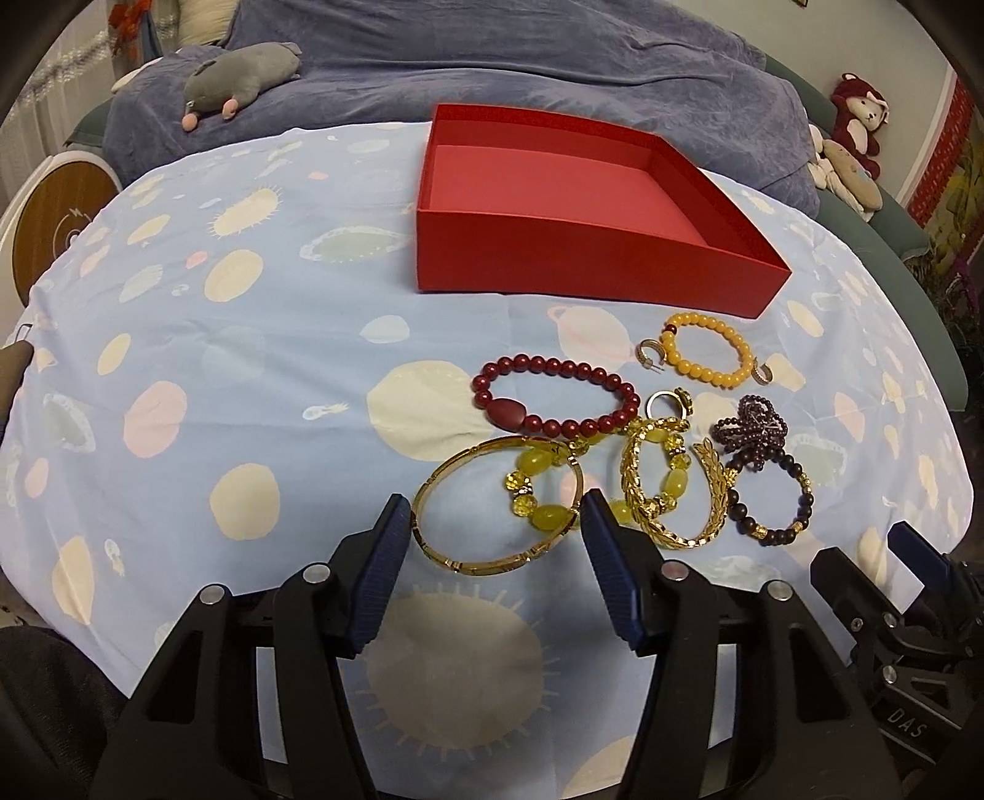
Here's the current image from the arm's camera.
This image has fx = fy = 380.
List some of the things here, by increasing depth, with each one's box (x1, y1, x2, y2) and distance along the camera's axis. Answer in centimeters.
- gold bangle: [621, 418, 737, 549], 13.0 cm
- black bead bracelet: [727, 447, 814, 546], 14.1 cm
- red bead bracelet: [471, 354, 640, 439], 15.5 cm
- gold ring: [645, 388, 693, 420], 16.9 cm
- gold bangle: [637, 312, 773, 388], 19.1 cm
- gold ring: [752, 358, 774, 386], 19.7 cm
- red cardboard box: [417, 105, 790, 318], 26.1 cm

